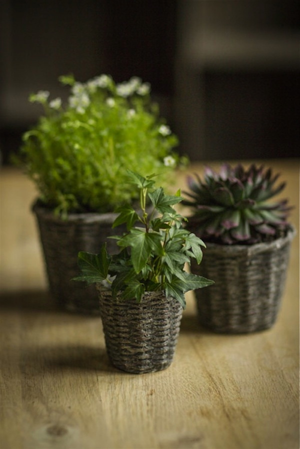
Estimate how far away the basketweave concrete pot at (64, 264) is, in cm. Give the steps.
Opposite edges: (77, 213), (77, 312)
Actual span ≈ 9.7 cm
Span in pixels = 312 − 213 = 99 px
Focal length ≈ 1040 px
Depth = focal length × actual span ÷ span in pixels = 1040 × 9.7 ÷ 99 = 101.9 cm
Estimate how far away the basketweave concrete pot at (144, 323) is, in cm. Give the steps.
Opposite edges: (146, 293), (146, 373)
Actual span ≈ 6.9 cm
Span in pixels = 373 − 293 = 80 px
Depth = focal length × actual span ÷ span in pixels = 1040 × 6.9 ÷ 80 = 89.7 cm
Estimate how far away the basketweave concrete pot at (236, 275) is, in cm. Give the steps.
Opposite edges: (293, 230), (204, 327)
Actual span ≈ 12.2 cm
Span in pixels = √((293 − 204)² + (327 − 230)²) = 132 px
Depth = focal length × actual span ÷ span in pixels = 1040 × 12.2 ÷ 132 = 96.1 cm
